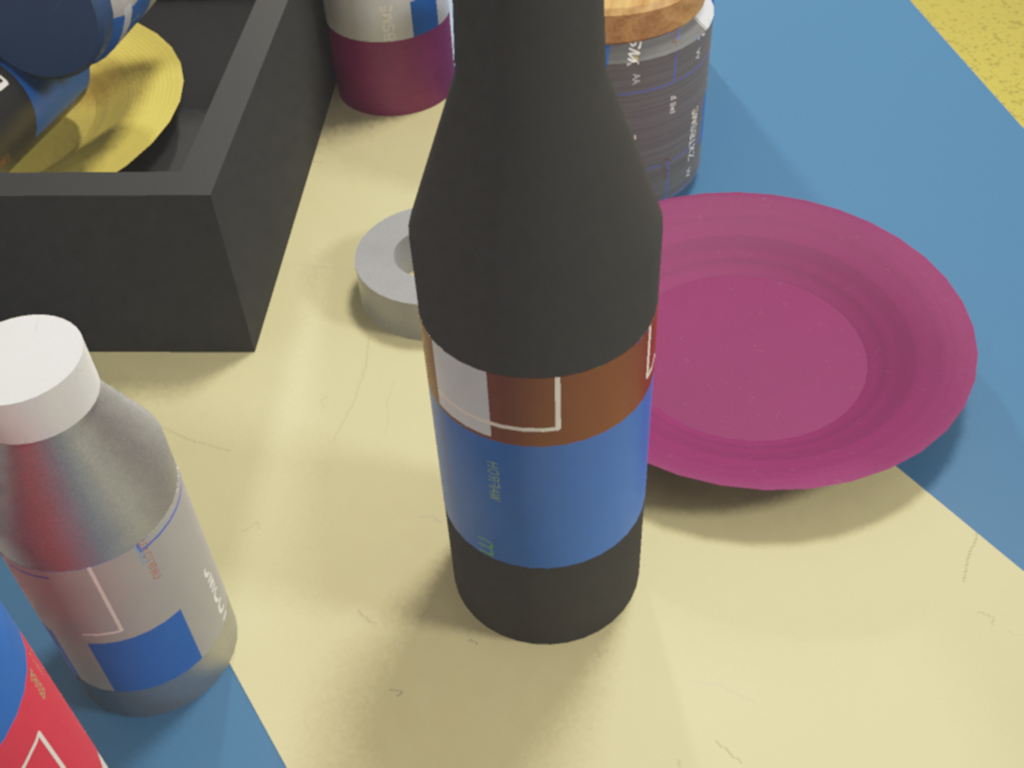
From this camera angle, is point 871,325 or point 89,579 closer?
point 89,579

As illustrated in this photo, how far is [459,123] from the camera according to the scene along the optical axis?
0.769ft

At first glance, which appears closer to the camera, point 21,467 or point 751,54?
point 21,467

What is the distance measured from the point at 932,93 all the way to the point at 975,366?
21.4cm

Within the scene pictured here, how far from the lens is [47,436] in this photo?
0.849ft

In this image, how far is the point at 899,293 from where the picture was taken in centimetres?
42.7

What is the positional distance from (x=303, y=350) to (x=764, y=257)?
188 mm

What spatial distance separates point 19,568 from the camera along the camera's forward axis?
11.07 inches

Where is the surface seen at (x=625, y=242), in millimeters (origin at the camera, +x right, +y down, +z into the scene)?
(25, -31, 245)

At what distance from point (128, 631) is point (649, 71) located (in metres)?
0.279

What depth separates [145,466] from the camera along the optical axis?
0.916ft

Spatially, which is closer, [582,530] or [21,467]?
[21,467]

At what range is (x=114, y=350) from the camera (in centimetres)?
44.1

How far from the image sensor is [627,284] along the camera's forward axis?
25.0 cm

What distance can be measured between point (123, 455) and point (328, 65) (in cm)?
33.6

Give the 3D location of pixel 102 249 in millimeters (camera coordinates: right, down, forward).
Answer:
(-148, -48, 405)

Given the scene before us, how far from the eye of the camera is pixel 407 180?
1.690 ft
